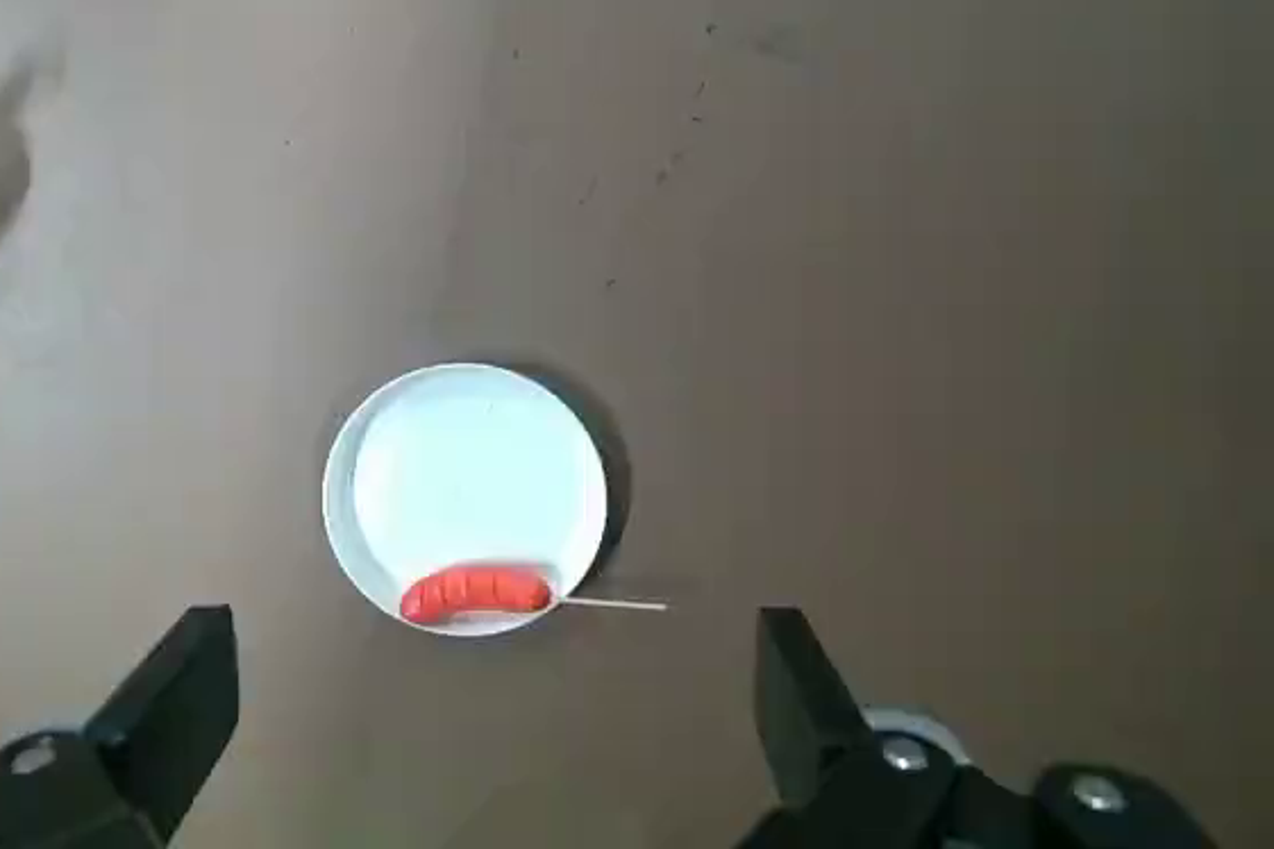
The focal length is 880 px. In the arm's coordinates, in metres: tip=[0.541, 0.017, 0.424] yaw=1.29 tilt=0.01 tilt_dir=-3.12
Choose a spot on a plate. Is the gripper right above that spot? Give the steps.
Plate: at (464, 464)
Spot straight below the gripper: (541, 324)
Error right in the picture ≈ -0.052 m
Error up in the picture ≈ -0.092 m
Picture right, in the arm's axes = (cos(yaw), sin(yaw)) = (cos(1.29), sin(1.29)) = (0.277, 0.961)
Picture up, in the arm's axes = (-sin(yaw), cos(yaw)) = (-0.961, 0.277)
Move = error right × picture right + error up × picture up = -0.052 × (0.277, 0.961) + (-0.092) × (-0.961, 0.277) = (0.074, -0.075) m
New position = tip + move = (0.541, 0.017) + (0.074, -0.075) = (0.615, -0.058) m
Distance to move = √(0.074² + (-0.075)²) = 0.105 m
Lined up (within 0.02 m)? 0.105 ≥ 0.02, so no
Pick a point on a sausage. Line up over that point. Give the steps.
Sausage: at (453, 589)
Spot straight below the gripper: (541, 324)
Error right in the picture ≈ -0.058 m
Error up in the picture ≈ -0.170 m
Picture right, in the arm's axes = (cos(yaw), sin(yaw)) = (cos(1.29), sin(1.29)) = (0.277, 0.961)
Picture up, in the arm's axes = (-sin(yaw), cos(yaw)) = (-0.961, 0.277)
Move = error right × picture right + error up × picture up = -0.058 × (0.277, 0.961) + (-0.170) × (-0.961, 0.277) = (0.147, -0.103) m
New position = tip + move = (0.541, 0.017) + (0.147, -0.103) = (0.688, -0.086) m
Distance to move = √(0.147² + (-0.103)²) = 0.179 m
Lined up before the move (within 0.02 m)? 0.179 ≥ 0.02, so no
